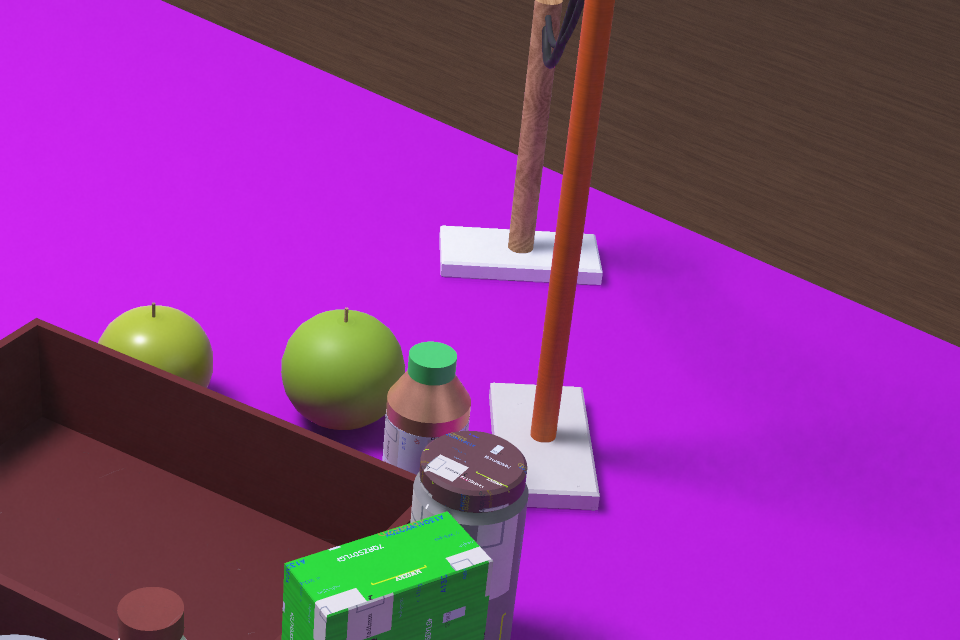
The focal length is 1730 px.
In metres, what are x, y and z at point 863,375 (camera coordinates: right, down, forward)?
(0.288, 0.042, 1.302)

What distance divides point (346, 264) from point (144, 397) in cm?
30.7

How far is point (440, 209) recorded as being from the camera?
4.812 ft

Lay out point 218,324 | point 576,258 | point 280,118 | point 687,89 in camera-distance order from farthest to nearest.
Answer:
1. point 687,89
2. point 280,118
3. point 218,324
4. point 576,258

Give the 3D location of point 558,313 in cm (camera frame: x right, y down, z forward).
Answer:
(5.0, -0.4, 111.3)

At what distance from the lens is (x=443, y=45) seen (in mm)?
3960

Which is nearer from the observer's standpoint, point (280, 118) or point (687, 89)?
point (280, 118)

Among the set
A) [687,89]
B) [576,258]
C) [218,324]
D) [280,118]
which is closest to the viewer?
[576,258]

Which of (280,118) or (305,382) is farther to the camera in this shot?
(280,118)

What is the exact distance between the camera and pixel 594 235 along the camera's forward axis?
1422 mm

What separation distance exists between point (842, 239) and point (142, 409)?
240.7 centimetres

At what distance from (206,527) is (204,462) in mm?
45

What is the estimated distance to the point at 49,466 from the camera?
111.7cm

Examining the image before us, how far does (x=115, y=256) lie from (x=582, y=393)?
1.292 feet

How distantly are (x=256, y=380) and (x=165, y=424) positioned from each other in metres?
0.131

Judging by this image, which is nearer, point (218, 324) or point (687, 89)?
point (218, 324)

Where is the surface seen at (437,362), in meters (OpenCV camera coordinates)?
(-0.026, 0.026, 1.067)

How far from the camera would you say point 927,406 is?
1273mm

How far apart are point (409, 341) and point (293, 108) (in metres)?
0.405

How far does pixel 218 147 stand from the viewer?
1529 mm

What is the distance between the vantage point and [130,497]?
1.097 metres

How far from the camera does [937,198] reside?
3.513 meters

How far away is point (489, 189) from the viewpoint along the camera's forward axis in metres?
1.506
